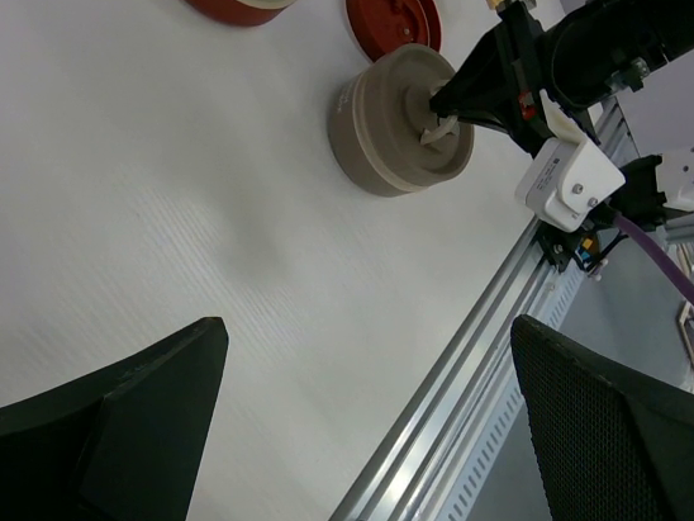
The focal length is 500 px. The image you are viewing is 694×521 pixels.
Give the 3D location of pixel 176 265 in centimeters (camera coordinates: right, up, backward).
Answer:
(-11.5, -0.4, -33.7)

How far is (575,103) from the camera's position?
305 millimetres

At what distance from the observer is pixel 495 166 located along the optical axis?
594mm

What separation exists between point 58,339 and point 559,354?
280 millimetres

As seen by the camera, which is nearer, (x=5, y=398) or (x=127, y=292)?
(x=5, y=398)

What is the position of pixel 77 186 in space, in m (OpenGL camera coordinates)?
(-0.164, 0.045, -0.304)

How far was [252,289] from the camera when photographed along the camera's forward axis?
1.217 feet

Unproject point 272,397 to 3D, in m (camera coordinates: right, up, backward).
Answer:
(-0.055, -0.102, -0.370)

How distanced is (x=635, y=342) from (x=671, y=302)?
204 mm

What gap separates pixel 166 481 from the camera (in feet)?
0.356

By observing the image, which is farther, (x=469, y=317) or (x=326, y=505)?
(x=469, y=317)

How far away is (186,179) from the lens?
1.144 ft

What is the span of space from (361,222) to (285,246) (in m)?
0.085

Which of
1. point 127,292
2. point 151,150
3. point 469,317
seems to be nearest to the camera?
point 127,292

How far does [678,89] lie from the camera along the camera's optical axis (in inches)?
31.41

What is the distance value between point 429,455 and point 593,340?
36.6cm

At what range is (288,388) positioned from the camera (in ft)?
1.244

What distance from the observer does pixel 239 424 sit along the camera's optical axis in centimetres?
35.2

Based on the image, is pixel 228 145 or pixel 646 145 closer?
pixel 228 145

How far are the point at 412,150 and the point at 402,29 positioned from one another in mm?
180

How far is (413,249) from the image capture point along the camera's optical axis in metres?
0.487

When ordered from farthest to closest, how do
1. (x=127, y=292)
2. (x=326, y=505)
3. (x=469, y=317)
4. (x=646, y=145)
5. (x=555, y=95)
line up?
(x=646, y=145) > (x=469, y=317) > (x=326, y=505) > (x=127, y=292) > (x=555, y=95)

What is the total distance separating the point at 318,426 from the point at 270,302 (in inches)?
4.22
